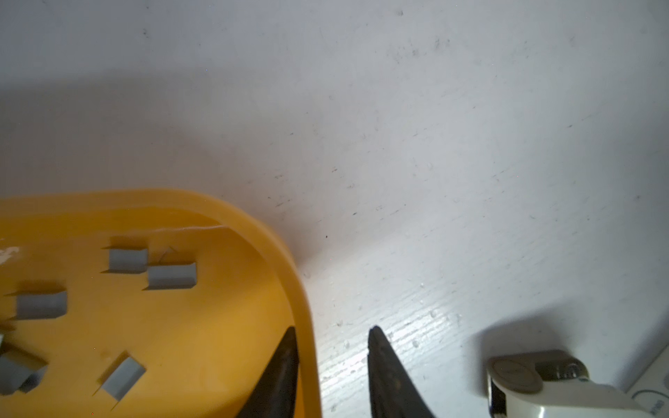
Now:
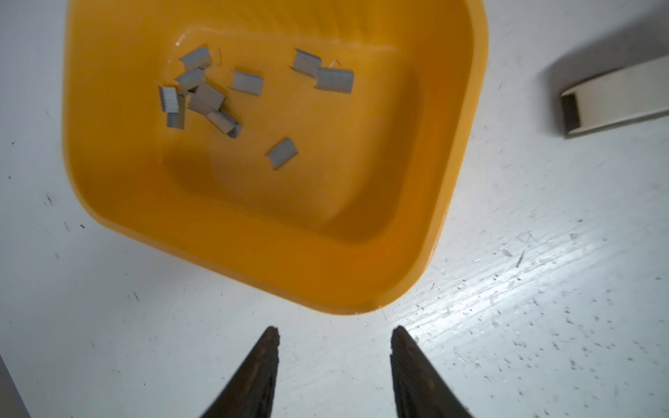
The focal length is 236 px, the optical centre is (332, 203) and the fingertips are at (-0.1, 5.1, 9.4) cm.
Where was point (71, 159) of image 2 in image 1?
out of view
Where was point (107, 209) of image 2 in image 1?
out of view
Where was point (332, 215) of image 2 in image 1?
out of view
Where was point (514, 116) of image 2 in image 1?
[449, 370]
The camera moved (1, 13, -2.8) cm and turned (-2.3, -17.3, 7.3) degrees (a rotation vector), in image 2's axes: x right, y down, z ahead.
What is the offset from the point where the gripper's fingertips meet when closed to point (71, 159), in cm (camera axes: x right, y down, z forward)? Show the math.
Match in image 1: out of view, so can't triangulate
Depth: about 16.4 cm
Right of the camera: about -18.2 cm
Down from the camera: about -2.9 cm
From the fingertips = (right, down, depth) - fingertips = (-18.2, -2.9, 16.4) - (-0.1, 5.1, 9.4) = (-18.1, -8.0, 7.0) cm
Between the fingers? no
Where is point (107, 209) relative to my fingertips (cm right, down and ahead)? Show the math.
Match in image 1: out of view, so can't triangulate
Depth: about 16.8 cm
Right of the camera = (x - centre x) * depth / focal length = (107 - 332) * 16.8 / 236 = -16.0 cm
Down from the camera = (y - centre y) * depth / focal length = (209 - 203) * 16.8 / 236 = 0.4 cm
From the fingertips = (right, down, depth) - fingertips = (-16.0, 0.4, 16.8) - (-0.1, 5.1, 9.4) = (-15.9, -4.7, 7.4) cm
Between the fingers? no
